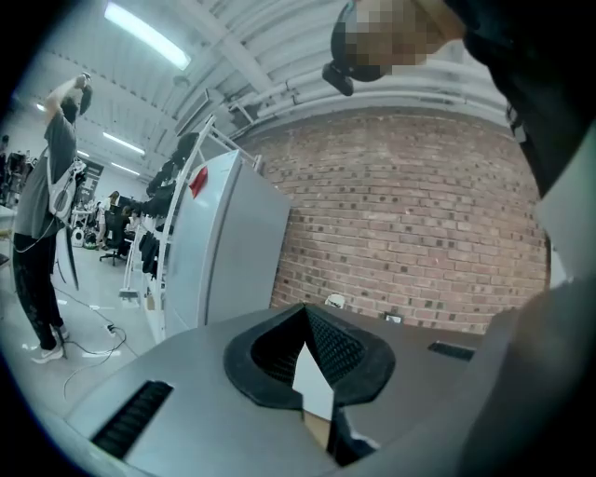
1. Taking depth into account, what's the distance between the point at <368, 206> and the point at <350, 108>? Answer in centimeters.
Approx. 106.0 cm.
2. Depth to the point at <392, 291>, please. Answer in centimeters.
Approx. 68.0 cm.
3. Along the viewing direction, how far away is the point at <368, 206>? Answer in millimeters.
Approx. 830 mm.
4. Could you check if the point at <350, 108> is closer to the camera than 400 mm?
No.
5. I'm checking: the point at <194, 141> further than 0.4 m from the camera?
Yes.
